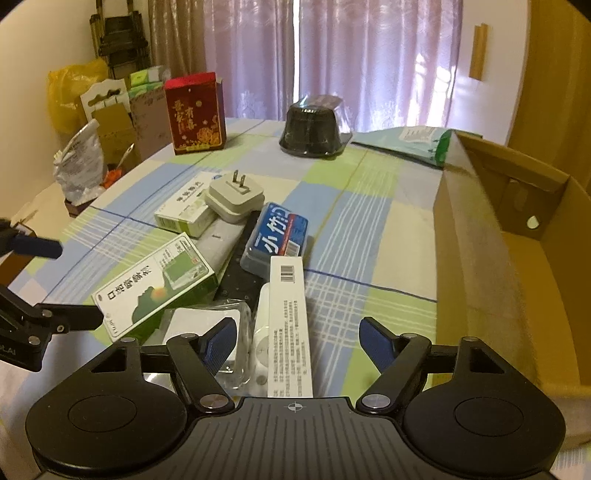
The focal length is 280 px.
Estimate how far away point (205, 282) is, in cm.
23.6
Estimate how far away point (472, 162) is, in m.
0.30
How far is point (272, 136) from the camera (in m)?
0.57
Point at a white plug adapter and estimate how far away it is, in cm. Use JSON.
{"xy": [236, 198], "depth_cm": 32.3}
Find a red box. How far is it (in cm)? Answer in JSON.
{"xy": [196, 111], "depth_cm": 45.6}
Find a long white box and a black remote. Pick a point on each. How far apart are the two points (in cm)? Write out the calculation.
Long white box: at (290, 325), depth ≈ 18.0 cm
Black remote: at (240, 277), depth ≈ 26.6 cm
Offset across the image ≈ 5.6 cm
Depth offset = 26.6 − 18.0 = 8.6 cm
Total distance = √(offset across the image² + depth offset²) = √(5.6² + 8.6²) = 10.3 cm
